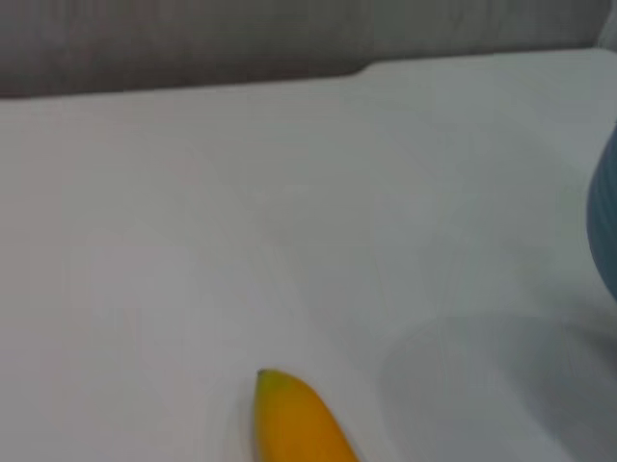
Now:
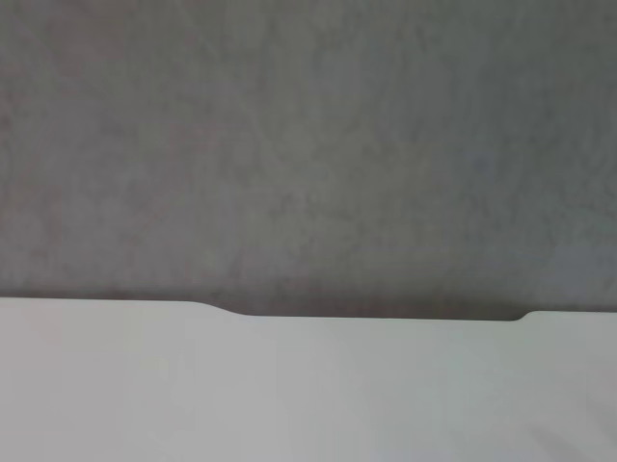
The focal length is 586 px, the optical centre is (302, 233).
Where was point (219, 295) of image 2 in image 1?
out of view
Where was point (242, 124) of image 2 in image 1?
out of view
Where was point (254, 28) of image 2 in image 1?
out of view
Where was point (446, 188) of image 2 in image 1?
out of view
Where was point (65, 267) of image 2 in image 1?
out of view
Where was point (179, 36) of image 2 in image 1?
out of view
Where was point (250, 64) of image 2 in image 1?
out of view
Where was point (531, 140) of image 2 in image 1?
out of view
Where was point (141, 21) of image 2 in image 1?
out of view
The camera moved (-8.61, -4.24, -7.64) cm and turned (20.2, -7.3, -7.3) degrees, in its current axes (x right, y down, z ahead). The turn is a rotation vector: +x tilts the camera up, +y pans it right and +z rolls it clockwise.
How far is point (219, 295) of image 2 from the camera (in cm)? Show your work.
Match in image 1: out of view, so can't triangulate
Estimated depth ≈ 49.7 cm
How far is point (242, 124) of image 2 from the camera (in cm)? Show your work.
Match in image 1: out of view, so can't triangulate
Estimated depth ≈ 42.6 cm
